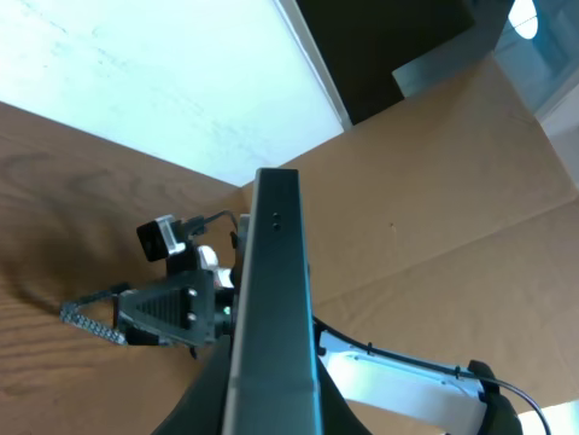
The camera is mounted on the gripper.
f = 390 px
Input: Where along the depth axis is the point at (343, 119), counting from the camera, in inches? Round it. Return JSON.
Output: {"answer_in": 41}
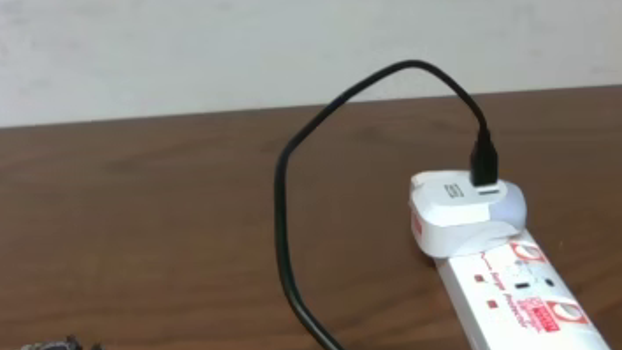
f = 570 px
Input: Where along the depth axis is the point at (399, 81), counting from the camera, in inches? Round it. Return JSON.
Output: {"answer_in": 24}
